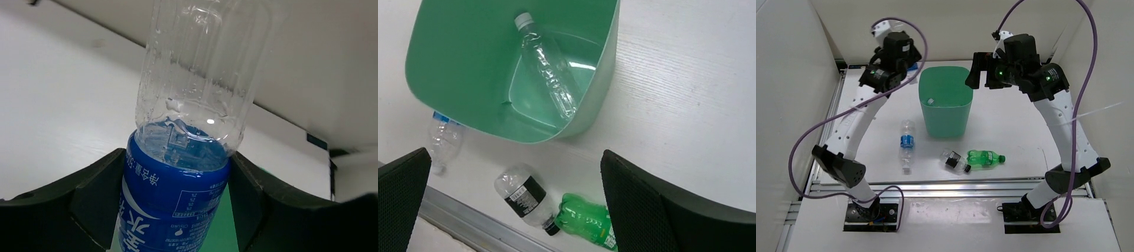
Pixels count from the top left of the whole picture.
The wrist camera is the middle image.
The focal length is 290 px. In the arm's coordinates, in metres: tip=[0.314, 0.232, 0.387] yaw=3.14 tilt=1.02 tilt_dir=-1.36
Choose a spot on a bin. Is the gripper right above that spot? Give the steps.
Bin: at (459, 51)
Spot straight below the gripper: (594, 151)
Gap right in the picture ≈ -0.158 m
Gap up in the picture ≈ 0.135 m
Picture right, in the arm's axes = (cos(yaw), sin(yaw)) = (cos(3.14), sin(3.14)) = (-1.000, 0.002)
Picture up, in the arm's axes = (-sin(yaw), cos(yaw)) = (-0.002, -1.000)
Move = gap right · picture right + gap up · picture up = -0.158 · (-1.000, 0.002) + 0.135 · (-0.002, -1.000) = (0.158, -0.135) m
Target = tip + move = (0.314, 0.232) + (0.158, -0.135) = (0.472, 0.097) m
Length of the move = √(0.158² + (-0.135)²) = 0.208 m
Lined up (within 0.02 m)? 0.208 ≥ 0.02, so no
